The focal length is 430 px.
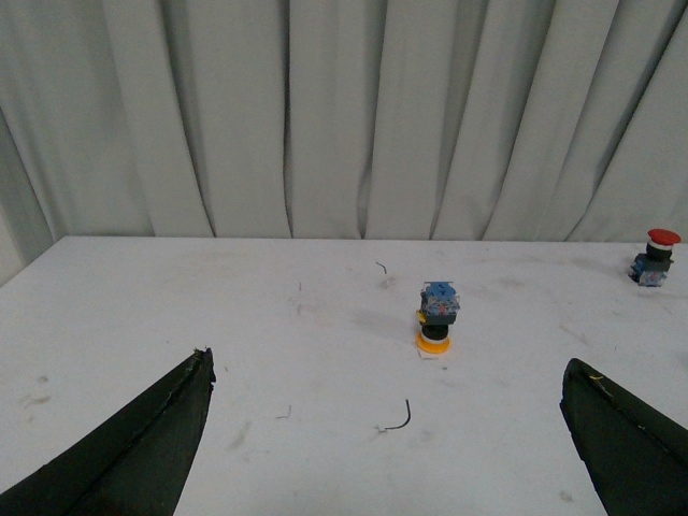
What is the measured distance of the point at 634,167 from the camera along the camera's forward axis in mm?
619

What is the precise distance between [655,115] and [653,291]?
0.241 metres

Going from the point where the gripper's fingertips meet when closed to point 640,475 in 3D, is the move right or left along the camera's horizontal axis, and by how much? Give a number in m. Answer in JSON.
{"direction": "right", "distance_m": 0.045}

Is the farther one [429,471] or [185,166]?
[185,166]

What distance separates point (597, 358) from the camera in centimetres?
47.6

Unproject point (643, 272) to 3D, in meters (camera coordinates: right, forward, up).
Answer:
(0.418, 0.594, -0.012)

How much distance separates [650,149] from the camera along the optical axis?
60.3 cm

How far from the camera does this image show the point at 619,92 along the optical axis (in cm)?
55.3

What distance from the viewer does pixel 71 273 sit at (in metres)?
0.599

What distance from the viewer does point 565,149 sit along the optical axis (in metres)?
0.584

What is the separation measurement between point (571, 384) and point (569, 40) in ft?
1.809

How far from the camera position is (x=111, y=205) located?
656 millimetres

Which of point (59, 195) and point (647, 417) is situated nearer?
point (647, 417)

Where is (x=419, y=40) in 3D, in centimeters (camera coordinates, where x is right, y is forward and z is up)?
(8.9, 50.4, 26.5)

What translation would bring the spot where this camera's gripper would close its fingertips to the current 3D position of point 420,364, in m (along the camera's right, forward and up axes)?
(0.073, 0.357, -0.087)

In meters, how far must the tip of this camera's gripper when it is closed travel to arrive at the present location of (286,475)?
0.291

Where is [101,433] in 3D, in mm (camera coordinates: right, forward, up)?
(-40, 70, -28)

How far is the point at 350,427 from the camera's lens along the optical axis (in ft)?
1.268

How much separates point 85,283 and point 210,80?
319 millimetres

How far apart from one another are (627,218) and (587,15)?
332mm

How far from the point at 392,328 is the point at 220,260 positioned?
282mm

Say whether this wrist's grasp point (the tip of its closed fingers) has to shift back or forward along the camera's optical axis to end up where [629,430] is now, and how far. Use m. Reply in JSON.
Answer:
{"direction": "back", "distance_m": 0.023}

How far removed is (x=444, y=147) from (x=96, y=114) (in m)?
0.477

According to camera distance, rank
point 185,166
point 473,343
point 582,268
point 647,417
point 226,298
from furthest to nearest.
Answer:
point 582,268, point 185,166, point 226,298, point 473,343, point 647,417

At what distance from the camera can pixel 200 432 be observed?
9.4cm

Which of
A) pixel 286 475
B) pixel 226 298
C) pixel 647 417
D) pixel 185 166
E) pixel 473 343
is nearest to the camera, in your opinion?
pixel 647 417

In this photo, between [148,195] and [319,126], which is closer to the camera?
[319,126]
